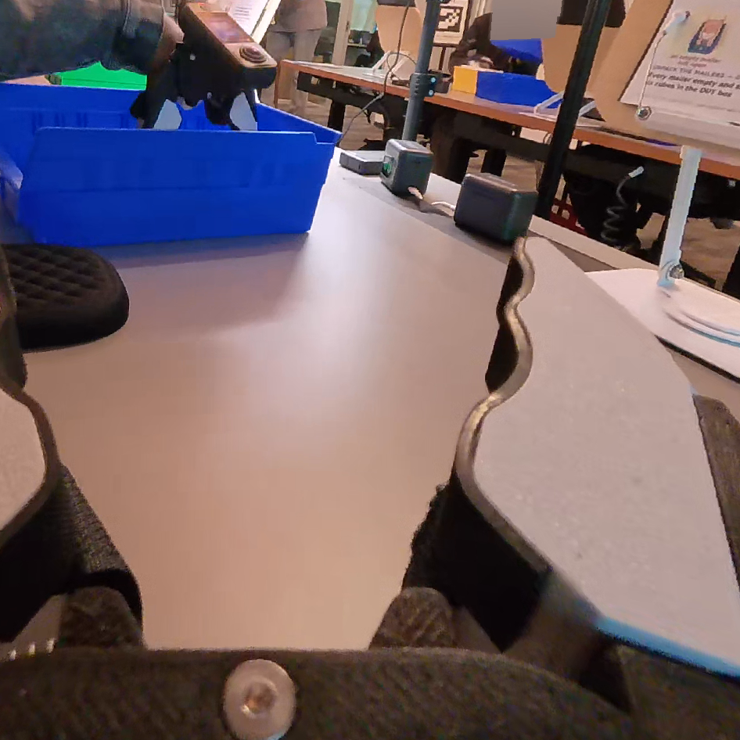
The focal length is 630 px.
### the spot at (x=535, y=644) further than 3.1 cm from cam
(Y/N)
Y

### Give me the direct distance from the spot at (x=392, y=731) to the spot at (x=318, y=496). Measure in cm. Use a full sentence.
The vector from the spot at (x=392, y=731) to the spot at (x=318, y=496) has a length of 24.8 cm.

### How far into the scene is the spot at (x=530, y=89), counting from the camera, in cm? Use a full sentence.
From the lens, the spot at (x=530, y=89) is about 240.1 cm away.

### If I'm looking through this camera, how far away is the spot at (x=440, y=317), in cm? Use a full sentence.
From the lens, the spot at (x=440, y=317) is about 50.2 cm away.

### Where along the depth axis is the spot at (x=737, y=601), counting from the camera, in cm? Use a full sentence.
From the viewpoint of this photo, the spot at (x=737, y=601) is 7.3 cm away.

